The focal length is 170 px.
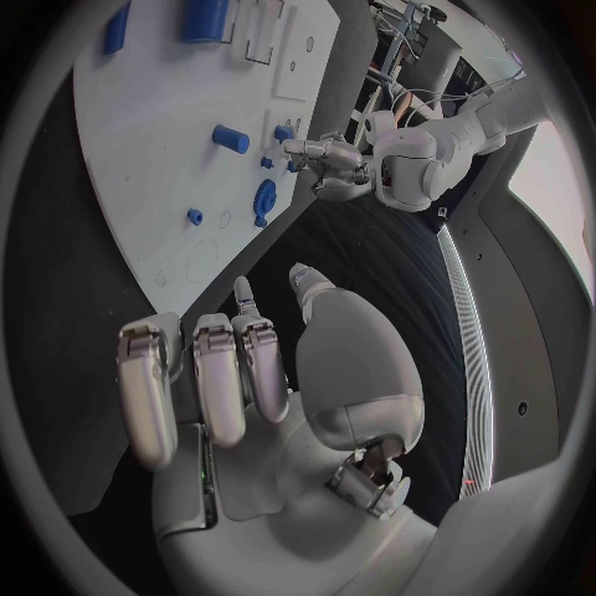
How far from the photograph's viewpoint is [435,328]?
1.094 meters

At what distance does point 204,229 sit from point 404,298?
53.57 inches

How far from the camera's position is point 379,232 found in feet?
4.786

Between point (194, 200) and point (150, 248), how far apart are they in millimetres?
60

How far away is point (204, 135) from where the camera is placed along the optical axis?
0.115 metres

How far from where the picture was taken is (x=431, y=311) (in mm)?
1179

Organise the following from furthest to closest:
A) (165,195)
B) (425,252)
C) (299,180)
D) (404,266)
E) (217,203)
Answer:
(425,252), (404,266), (299,180), (217,203), (165,195)

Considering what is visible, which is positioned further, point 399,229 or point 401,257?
point 399,229

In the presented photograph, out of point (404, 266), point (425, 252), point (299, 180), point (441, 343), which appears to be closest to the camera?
point (299, 180)

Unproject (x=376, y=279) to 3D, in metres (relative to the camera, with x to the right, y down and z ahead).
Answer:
(0.608, -0.107, 1.127)

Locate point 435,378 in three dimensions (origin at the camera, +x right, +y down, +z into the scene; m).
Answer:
(0.989, 0.447, 0.863)

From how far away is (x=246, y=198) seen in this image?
251mm

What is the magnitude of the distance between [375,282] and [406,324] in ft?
1.105

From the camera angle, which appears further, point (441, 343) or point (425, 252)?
point (425, 252)

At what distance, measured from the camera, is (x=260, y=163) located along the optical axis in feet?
0.761

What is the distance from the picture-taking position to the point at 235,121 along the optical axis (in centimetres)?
13.9

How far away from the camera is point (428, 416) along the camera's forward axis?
72.1cm

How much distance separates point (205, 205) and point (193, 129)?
7.3 centimetres

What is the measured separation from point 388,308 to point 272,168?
1.057m

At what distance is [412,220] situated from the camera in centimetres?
200.6

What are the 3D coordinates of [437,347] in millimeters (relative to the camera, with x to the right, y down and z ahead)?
(1137, 309, 1003)

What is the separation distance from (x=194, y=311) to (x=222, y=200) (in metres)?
0.165

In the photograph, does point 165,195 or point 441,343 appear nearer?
point 165,195
